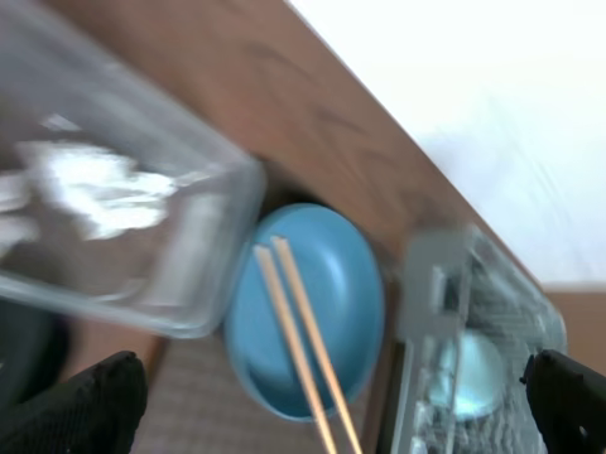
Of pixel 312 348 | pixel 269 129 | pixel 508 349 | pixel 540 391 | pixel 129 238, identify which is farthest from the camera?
pixel 508 349

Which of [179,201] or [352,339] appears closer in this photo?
[179,201]

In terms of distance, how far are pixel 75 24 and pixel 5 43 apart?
0.10 meters

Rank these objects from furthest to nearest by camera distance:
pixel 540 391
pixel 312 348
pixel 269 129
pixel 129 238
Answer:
pixel 269 129
pixel 312 348
pixel 129 238
pixel 540 391

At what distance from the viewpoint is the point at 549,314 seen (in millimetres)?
779

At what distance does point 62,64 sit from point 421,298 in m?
0.47

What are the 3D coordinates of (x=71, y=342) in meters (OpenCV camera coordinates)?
(-0.162, 0.081, 0.298)

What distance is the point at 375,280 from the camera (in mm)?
464

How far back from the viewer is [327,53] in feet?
1.75

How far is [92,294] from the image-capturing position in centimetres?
30.6

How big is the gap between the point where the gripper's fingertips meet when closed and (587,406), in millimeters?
52

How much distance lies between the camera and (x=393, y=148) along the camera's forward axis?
0.62m

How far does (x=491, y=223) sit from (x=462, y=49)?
1.461 feet

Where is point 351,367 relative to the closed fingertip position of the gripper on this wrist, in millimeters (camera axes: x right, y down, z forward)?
(46, 118, 343)

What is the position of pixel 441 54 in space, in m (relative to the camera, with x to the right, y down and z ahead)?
(0.173, -0.215, 0.499)

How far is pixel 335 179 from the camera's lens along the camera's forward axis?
51.4cm

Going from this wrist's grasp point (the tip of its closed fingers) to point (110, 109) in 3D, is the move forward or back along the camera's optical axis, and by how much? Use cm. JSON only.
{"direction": "forward", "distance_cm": 18.2}

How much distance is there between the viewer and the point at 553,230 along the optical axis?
2.579 feet

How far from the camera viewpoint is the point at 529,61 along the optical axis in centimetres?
47.1

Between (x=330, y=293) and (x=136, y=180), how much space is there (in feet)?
0.79

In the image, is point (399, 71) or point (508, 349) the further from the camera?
point (508, 349)

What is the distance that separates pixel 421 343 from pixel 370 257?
15.0 cm

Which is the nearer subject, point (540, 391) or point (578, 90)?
point (540, 391)

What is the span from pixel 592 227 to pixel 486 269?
288 millimetres

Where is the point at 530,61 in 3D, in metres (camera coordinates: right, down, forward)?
(0.274, -0.200, 0.470)

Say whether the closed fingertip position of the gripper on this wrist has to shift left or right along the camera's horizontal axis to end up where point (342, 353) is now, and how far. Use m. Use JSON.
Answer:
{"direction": "right", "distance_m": 0.038}

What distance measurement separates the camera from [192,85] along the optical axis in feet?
1.28
